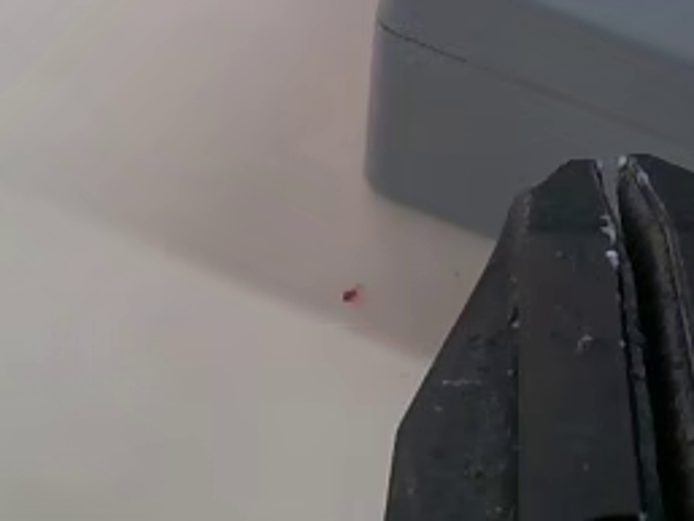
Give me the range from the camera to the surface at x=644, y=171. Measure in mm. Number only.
90
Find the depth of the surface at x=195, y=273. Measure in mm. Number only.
151
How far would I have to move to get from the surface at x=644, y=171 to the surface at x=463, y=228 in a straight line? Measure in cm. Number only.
6.7
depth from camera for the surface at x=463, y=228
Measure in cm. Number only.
15.7
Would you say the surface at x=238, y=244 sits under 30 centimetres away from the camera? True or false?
true
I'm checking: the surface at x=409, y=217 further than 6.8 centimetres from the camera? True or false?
true
